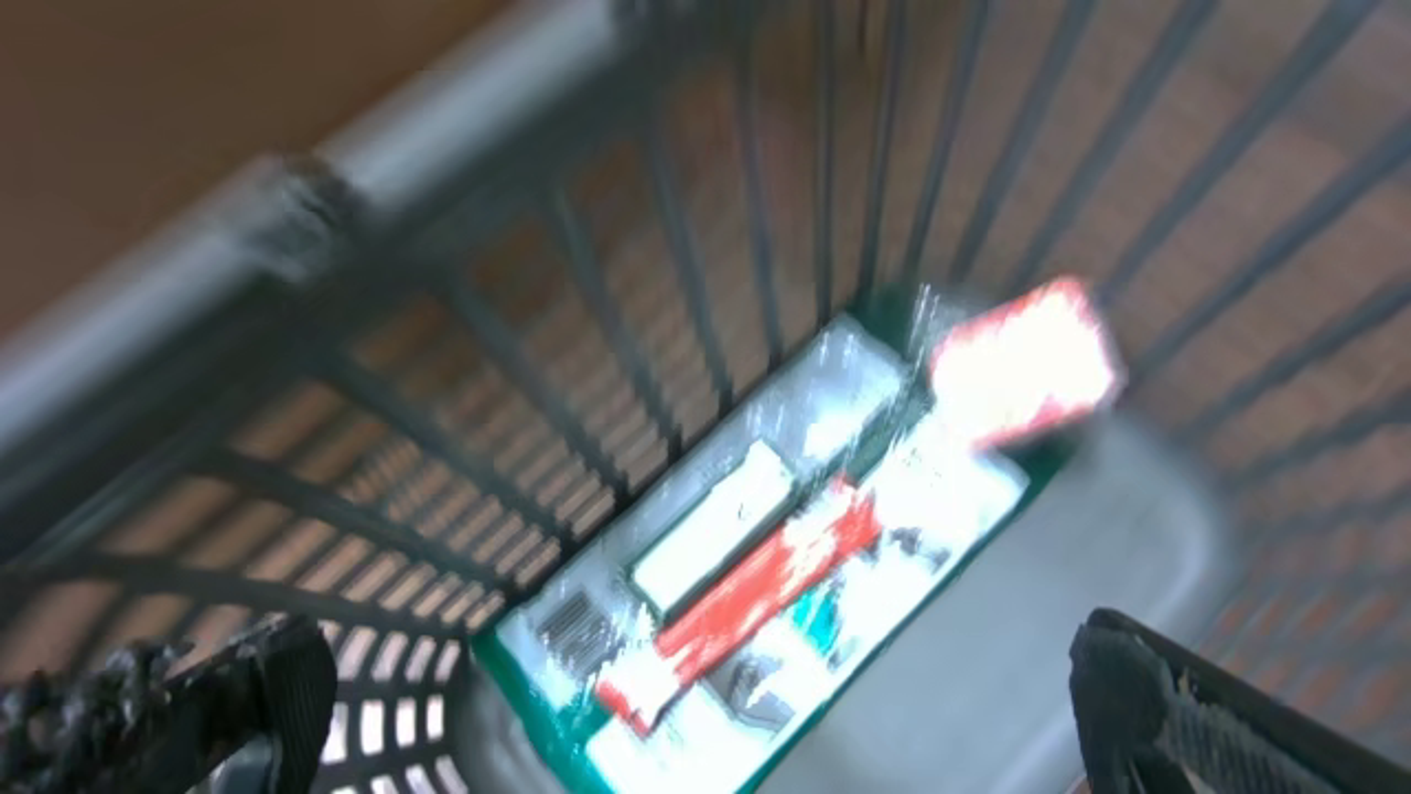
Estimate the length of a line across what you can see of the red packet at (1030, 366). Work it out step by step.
Actual size ≈ 8.3 cm
Edge pixels: (940, 409), (1105, 331)
Apparent size = √((1105 - 940)² + (409 - 331)²) = 183 px
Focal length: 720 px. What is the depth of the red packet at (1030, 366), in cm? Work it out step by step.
Depth = focal length × actual size / apparent size = 720 × 8.3 / 183 = 32.7 cm
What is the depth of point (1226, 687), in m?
0.067
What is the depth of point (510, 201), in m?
0.195
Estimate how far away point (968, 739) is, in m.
0.319
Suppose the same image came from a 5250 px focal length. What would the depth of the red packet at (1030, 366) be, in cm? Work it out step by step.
Depth = focal length × actual size / apparent size = 5250 × 8.3 / 183 = 238.1 cm
